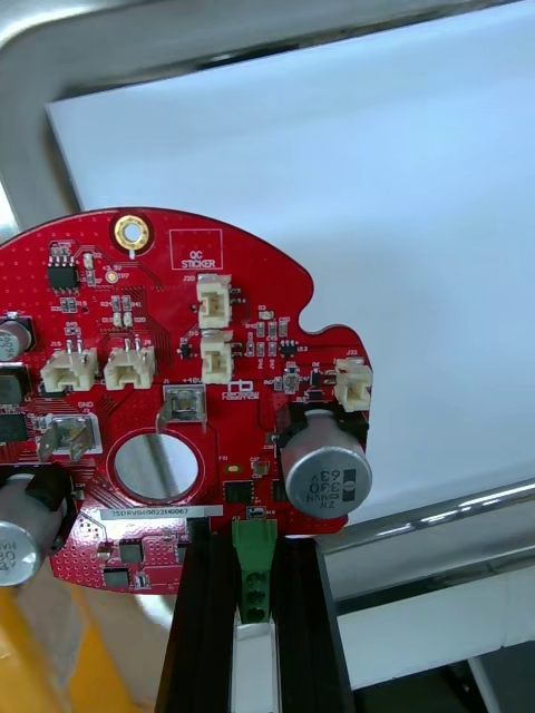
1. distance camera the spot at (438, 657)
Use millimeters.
Around 271 millimeters.
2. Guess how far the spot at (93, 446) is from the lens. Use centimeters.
Around 10.1 centimeters.
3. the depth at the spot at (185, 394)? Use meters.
Around 0.097 meters.
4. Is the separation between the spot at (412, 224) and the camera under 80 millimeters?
No.
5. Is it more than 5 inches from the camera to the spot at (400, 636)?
Yes.
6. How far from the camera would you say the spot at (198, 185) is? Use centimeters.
Around 16.4 centimeters.
